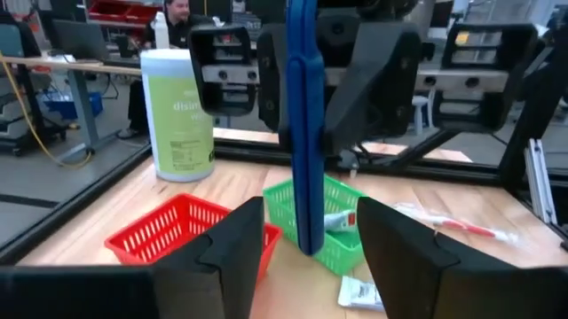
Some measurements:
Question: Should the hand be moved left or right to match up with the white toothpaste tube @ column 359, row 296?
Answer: I'd say right.

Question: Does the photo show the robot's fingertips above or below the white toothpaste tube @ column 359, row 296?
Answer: The robot's fingertips appear above the white toothpaste tube @ column 359, row 296 in the photo.

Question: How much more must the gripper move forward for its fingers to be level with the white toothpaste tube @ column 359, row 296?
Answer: 140 millimeters from the fingertips.

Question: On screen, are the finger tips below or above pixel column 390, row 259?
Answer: In the photo, the finger tips are above pixel column 390, row 259.

